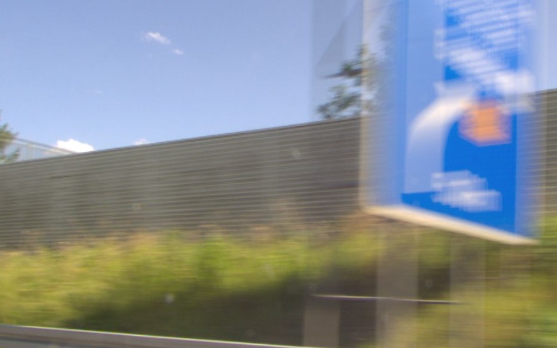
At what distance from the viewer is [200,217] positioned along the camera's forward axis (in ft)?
54.2

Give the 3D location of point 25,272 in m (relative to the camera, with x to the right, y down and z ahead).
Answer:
(-6.57, 2.55, 17.39)

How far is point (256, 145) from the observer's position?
15.7 metres

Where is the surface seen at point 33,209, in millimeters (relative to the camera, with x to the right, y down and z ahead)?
(-7572, 1155, 20906)

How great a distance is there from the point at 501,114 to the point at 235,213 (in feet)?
26.8

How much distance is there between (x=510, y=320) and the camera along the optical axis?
28.2 feet

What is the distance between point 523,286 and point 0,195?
59.3 ft

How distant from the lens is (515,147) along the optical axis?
31.2 ft

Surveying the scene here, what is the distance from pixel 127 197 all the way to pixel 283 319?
8603 millimetres

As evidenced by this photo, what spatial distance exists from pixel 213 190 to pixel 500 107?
8.80m

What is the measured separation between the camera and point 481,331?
8.70 m

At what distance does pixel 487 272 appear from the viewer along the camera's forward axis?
33.3 ft

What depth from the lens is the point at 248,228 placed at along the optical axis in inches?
610

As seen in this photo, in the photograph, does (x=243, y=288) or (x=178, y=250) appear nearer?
(x=243, y=288)

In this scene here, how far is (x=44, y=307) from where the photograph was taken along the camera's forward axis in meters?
14.9

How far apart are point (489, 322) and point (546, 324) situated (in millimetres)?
1057

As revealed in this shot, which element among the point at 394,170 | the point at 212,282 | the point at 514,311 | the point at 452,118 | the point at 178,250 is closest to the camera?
the point at 394,170

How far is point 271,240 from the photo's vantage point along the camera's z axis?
46.5 ft

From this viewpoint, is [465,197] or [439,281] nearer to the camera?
[465,197]

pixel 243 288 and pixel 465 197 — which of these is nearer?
pixel 465 197

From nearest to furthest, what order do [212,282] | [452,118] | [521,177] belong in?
1. [452,118]
2. [521,177]
3. [212,282]

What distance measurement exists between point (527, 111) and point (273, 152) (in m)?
6.73

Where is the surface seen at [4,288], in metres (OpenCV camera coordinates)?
(-6.87, 2.83, 16.84)
